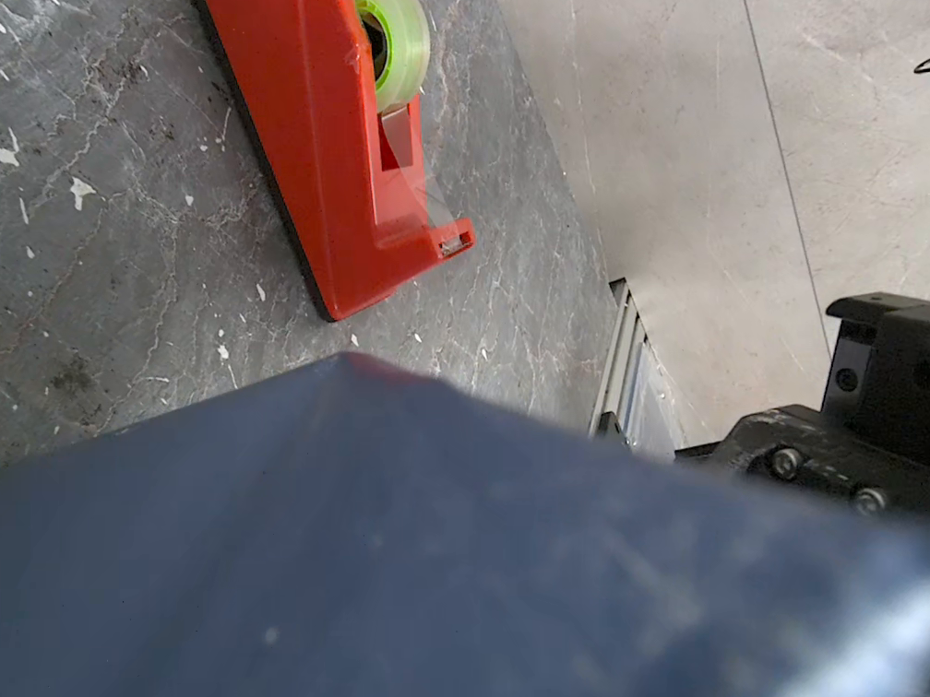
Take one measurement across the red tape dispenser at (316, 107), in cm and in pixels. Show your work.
Real size ≈ 8.2 cm
Endpoints: (251, 134), (427, 63)
Apparent size = √((427 - 251)² + (134 - 63)²) = 190 px
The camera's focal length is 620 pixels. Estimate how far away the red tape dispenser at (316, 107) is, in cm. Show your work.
Distance from the camera = focal length · real size / apparent size = 620 · 8.2 / 190 = 26.8 cm
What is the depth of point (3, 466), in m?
0.18
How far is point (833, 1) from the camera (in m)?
0.53
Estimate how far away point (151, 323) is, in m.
0.23
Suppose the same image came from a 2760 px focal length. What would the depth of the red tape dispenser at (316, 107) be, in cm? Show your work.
Distance from the camera = focal length · real size / apparent size = 2760 · 8.2 / 190 = 119.1 cm
